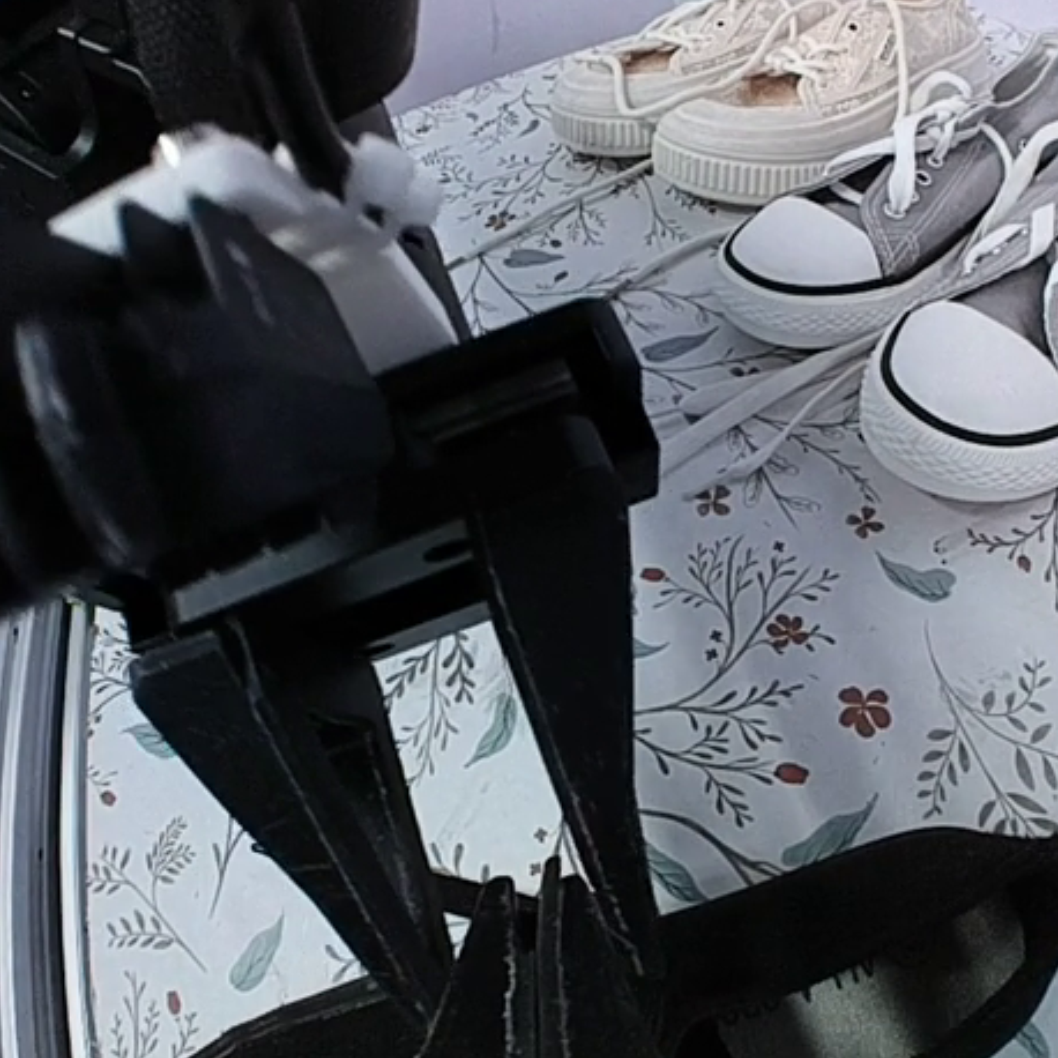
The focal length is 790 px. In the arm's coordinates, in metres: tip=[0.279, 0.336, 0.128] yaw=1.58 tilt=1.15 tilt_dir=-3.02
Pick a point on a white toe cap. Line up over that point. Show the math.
White toe cap: at (957, 361)
Spot straight below the gripper: (649, 978)
Error right in the image ≈ 0.124 m
Error up in the image ≈ 0.158 m
Image right, in the arm's axes = (cos(yaw), sin(yaw)) = (cos(1.58), sin(1.58)) = (-0.009, 1.000)
Image up, in the arm's axes = (-sin(yaw), cos(yaw)) = (-1.000, -0.009)
Move = error right * image right + error up * image up = 0.124 * (-0.009, 1.000) + 0.158 * (-1.000, -0.009) = (-0.159, 0.123) m
Goal = tip + move = (0.279, 0.336) + (-0.159, 0.123) = (0.120, 0.459) m
Distance to move = sqrt((-0.159)^2 + 0.123^2) = 0.201 m
Already lined up (within 0.02 m)? 0.201 >= 0.02, so no
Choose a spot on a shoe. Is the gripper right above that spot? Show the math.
Shoe: at (830, 93)
Spot straight below the gripper: (649, 978)
Error right in the image ≈ 0.145 m
Error up in the image ≈ 0.358 m
Image right, in the arm's axes = (cos(yaw), sin(yaw)) = (cos(1.58), sin(1.58)) = (-0.009, 1.000)
Image up, in the arm's axes = (-sin(yaw), cos(yaw)) = (-1.000, -0.009)
Move = error right * image right + error up * image up = 0.145 * (-0.009, 1.000) + 0.358 * (-1.000, -0.009) = (-0.359, 0.142) m
Goal = tip + move = (0.279, 0.336) + (-0.359, 0.142) = (-0.080, 0.478) m
Distance to move = sqrt((-0.359)^2 + 0.142^2) = 0.386 m
Lined up (within 0.02 m)? 0.386 >= 0.02, so no
